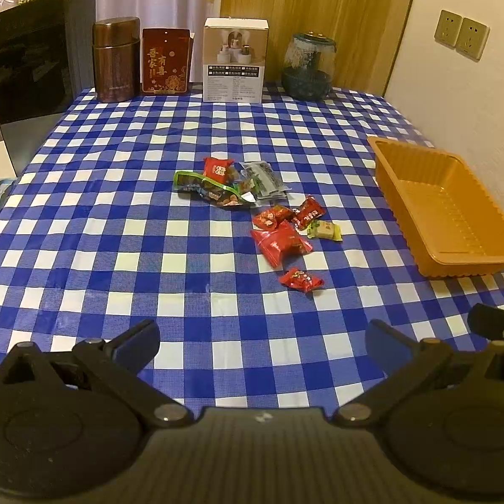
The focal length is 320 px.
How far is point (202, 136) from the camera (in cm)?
55.2
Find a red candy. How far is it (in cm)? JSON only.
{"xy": [284, 240], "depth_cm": 35.4}
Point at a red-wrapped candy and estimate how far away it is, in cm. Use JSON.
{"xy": [296, 278], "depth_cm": 34.2}
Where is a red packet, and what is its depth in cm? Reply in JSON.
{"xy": [167, 48], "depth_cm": 57.4}
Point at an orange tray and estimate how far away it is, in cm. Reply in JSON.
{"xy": [455, 231], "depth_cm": 45.6}
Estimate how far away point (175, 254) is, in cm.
36.0
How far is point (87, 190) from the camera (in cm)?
41.4
